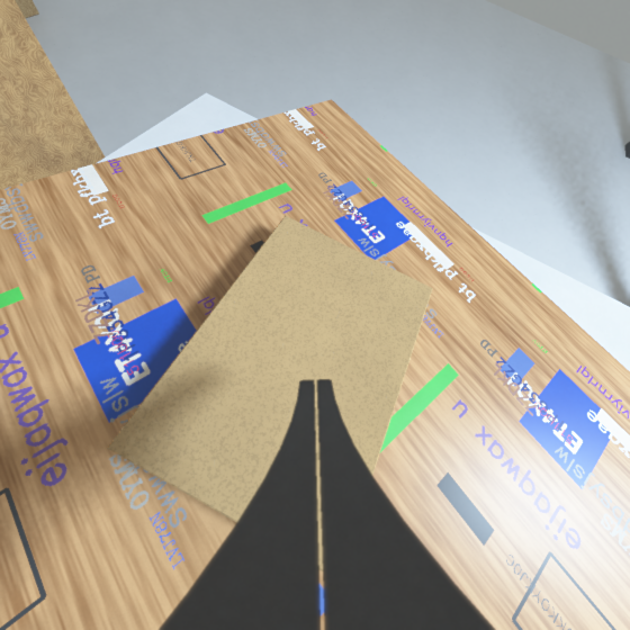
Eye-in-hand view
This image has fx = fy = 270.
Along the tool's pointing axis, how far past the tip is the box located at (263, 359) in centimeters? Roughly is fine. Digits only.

4

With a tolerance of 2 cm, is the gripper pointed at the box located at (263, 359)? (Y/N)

N.

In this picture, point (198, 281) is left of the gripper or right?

left

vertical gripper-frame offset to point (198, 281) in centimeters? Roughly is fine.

1 up

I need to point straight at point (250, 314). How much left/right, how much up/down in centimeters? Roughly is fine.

4 left, 0 up

